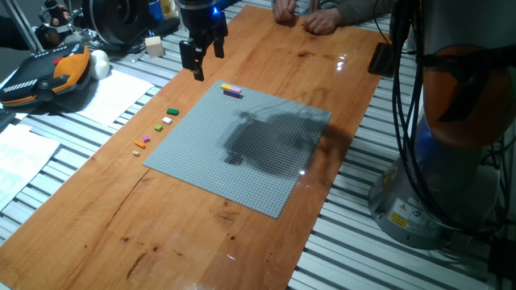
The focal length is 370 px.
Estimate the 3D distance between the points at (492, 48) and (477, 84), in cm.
4.5
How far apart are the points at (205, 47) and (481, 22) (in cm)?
49.7
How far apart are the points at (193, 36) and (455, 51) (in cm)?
47.5
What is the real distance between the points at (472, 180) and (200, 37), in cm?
57.8
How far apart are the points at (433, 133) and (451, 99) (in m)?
0.060
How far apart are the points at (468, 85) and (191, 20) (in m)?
0.493
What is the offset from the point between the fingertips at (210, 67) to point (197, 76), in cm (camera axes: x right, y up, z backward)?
-2.0, -2.9, 4.8
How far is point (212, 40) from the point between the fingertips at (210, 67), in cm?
6.8
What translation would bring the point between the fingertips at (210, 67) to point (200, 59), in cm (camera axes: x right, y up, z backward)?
-1.1, 0.2, 7.0
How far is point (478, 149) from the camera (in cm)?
51.1
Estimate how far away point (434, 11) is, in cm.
48.0
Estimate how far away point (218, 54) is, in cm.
86.2
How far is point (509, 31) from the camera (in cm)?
44.9
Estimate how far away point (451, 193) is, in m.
0.663
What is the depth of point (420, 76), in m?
0.527
